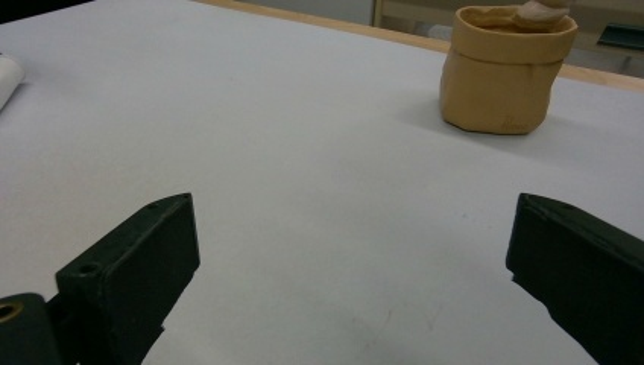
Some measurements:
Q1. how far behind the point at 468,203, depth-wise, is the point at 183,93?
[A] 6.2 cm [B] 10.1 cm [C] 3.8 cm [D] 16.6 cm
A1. B

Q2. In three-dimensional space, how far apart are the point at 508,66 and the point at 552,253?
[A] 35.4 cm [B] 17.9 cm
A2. B

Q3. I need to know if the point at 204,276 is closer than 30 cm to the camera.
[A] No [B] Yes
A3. B

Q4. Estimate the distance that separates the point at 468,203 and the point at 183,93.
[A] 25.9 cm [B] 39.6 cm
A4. A

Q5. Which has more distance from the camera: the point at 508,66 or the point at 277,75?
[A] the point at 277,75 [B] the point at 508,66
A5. A

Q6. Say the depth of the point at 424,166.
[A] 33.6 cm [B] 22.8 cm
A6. B

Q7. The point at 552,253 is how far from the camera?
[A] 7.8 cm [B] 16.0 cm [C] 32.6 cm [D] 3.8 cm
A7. A

